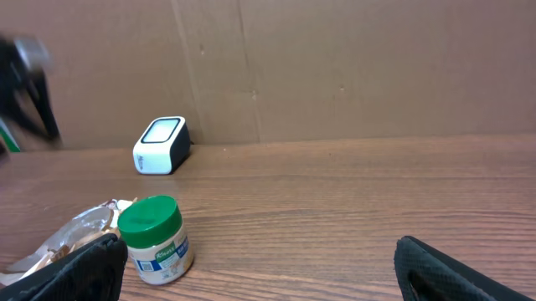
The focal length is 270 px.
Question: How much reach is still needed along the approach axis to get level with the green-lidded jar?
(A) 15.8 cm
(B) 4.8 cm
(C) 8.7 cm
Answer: A

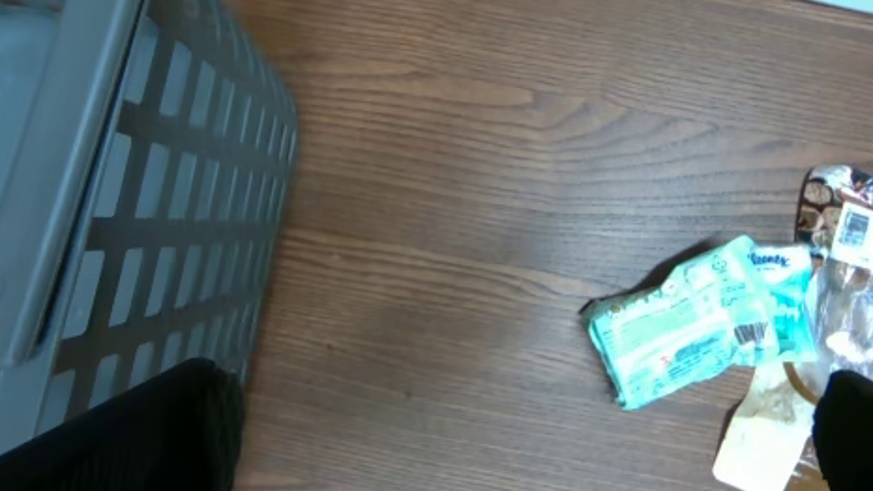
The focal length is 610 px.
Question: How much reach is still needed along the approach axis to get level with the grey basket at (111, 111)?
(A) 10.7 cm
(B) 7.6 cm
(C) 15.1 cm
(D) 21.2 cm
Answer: B

